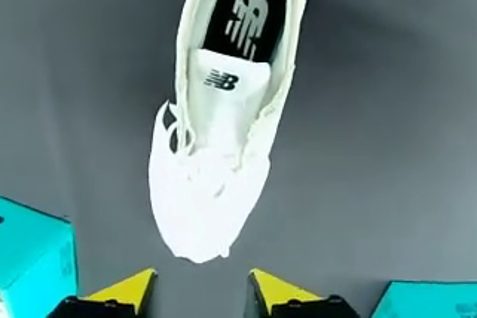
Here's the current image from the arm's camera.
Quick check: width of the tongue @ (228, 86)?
Somewhere near 4.8 centimeters.
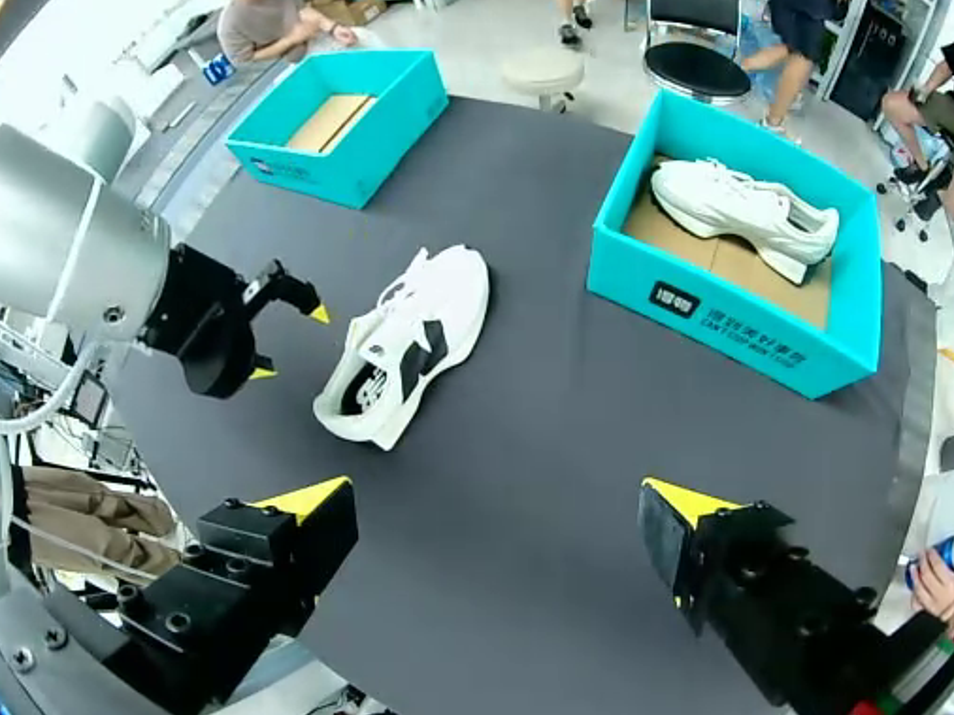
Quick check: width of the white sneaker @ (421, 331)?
Somewhere near 11.4 centimeters.
